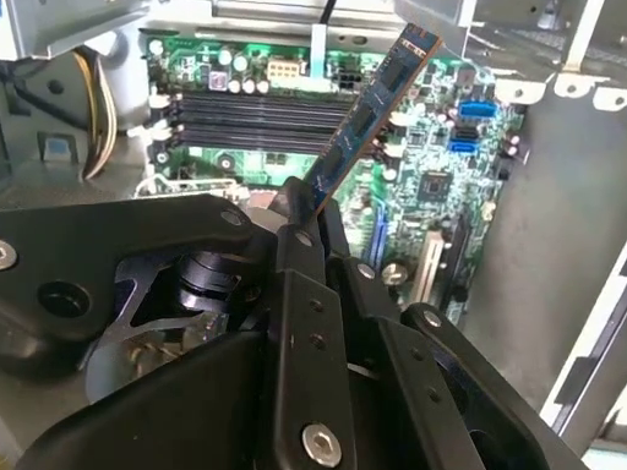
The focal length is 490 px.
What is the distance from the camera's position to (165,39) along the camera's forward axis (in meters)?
0.287

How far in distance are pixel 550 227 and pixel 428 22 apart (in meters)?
0.147

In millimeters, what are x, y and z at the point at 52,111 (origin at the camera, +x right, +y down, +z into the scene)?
(-177, -83, 315)

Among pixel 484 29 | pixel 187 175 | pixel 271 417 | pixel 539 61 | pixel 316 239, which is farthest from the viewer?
pixel 187 175

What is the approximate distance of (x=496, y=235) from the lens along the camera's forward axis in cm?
35.8

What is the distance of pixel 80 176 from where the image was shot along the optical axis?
1.036 ft

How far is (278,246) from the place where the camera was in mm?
115

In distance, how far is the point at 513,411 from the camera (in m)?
0.095

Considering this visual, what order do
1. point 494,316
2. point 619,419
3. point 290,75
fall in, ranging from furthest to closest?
point 619,419 > point 494,316 > point 290,75

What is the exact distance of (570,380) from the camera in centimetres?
23.0

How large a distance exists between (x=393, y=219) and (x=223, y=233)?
266mm

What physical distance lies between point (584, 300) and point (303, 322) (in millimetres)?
225

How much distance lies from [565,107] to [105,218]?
10.77 inches

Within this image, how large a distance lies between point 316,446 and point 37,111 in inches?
13.13

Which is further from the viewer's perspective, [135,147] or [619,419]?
[619,419]

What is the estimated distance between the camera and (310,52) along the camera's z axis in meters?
0.292

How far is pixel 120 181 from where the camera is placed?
1.041ft

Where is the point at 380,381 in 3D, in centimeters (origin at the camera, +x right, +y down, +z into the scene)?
(1.2, 2.6, 8.8)

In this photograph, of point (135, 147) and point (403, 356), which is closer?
point (403, 356)

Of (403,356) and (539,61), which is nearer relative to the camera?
(403,356)

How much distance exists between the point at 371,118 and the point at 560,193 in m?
0.189

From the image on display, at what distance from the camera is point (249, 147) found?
12.53 inches

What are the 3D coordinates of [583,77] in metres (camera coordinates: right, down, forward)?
(0.092, -0.054, 0.168)
